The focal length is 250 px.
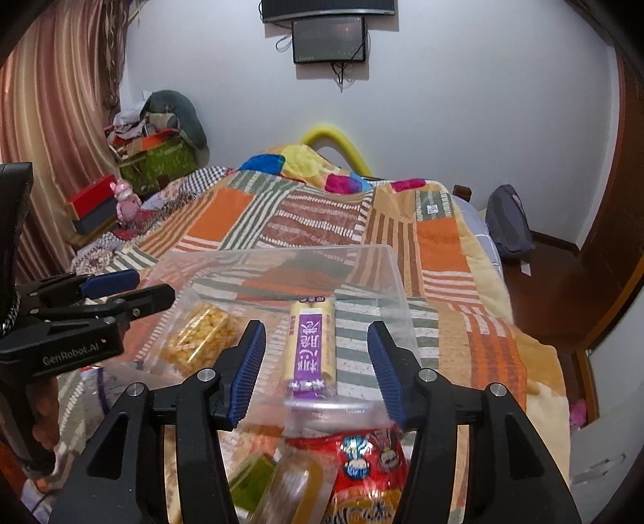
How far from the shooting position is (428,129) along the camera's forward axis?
1153mm

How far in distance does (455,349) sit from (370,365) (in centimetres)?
8.8

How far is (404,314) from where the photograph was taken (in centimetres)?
17.3

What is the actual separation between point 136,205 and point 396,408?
1226mm

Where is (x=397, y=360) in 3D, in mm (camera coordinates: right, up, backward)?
(30, -33, -81)

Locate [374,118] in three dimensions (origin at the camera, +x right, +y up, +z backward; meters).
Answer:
(0.343, 0.849, -1.206)

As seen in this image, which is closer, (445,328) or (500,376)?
(500,376)

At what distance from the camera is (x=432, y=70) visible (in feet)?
2.983

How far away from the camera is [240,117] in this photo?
1.366m

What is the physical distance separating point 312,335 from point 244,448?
0.120m

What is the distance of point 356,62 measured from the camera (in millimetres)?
996

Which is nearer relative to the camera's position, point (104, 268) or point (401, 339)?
point (401, 339)

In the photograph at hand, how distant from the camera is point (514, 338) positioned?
0.686 ft

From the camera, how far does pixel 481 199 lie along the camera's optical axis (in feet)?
4.317

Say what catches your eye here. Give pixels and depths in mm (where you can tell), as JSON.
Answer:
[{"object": "clear bin", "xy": [387, 274]}, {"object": "yellow-purple snack bar", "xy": [312, 347], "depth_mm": 210}]

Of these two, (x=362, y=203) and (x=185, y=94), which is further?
(x=185, y=94)

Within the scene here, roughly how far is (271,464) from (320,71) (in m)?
1.564

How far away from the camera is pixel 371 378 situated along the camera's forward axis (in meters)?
0.206
